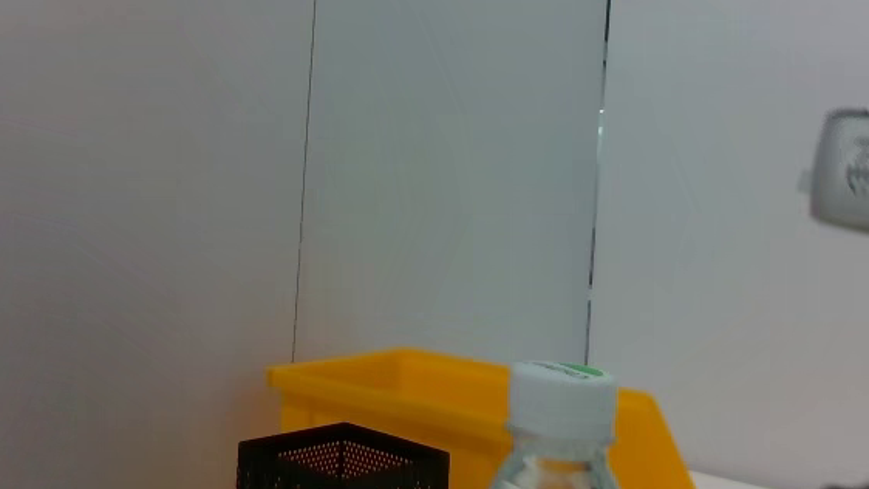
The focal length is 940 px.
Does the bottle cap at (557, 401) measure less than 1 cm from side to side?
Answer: no
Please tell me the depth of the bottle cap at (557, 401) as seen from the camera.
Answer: 27.4 cm
